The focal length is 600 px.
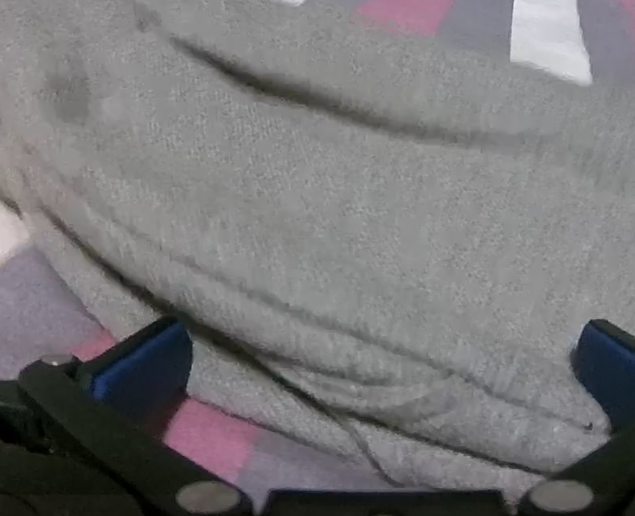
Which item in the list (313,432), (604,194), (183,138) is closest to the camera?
(313,432)

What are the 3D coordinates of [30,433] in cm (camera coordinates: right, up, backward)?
(-4.8, -3.0, -8.9)

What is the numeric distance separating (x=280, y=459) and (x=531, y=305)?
0.08 meters

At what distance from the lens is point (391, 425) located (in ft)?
0.42

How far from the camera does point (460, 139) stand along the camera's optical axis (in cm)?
21.4

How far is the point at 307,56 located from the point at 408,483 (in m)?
0.16

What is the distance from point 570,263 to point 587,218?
0.03 meters

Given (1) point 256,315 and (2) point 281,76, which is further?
(2) point 281,76

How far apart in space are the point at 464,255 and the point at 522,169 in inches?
2.16

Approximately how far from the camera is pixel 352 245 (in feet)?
0.54

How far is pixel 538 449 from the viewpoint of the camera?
120mm

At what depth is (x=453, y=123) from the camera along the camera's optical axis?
216 millimetres

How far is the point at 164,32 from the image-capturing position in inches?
8.29

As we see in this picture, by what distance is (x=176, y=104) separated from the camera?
185 mm

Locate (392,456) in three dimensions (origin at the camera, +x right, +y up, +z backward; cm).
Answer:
(1.5, -4.3, -12.4)

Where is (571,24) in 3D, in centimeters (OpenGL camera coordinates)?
(19.0, 17.4, -39.9)

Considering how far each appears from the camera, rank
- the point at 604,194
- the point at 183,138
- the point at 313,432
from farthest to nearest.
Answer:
the point at 604,194 > the point at 183,138 > the point at 313,432

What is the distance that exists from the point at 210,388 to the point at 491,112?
155 mm

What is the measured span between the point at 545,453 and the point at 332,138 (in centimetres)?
12.6

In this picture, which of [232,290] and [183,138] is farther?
[183,138]

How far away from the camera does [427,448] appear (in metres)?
0.13

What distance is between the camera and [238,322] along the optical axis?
5.25 inches

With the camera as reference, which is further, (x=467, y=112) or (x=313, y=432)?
(x=467, y=112)
